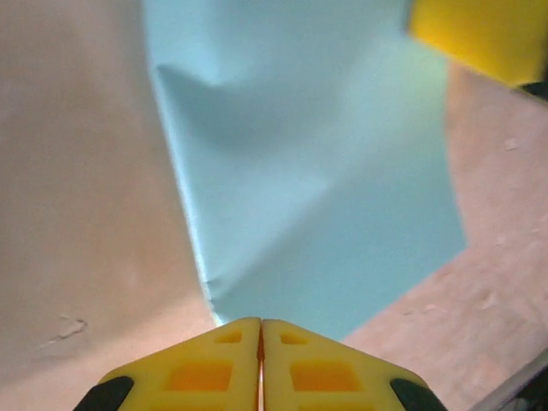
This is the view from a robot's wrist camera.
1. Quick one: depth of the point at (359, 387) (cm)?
~6.5 centimetres
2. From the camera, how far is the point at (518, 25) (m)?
~0.085 metres
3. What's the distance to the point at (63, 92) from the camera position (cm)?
~6.9 centimetres
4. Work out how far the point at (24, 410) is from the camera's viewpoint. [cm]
~8.8 centimetres
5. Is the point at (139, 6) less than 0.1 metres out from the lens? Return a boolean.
true
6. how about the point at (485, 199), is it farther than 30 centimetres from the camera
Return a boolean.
false
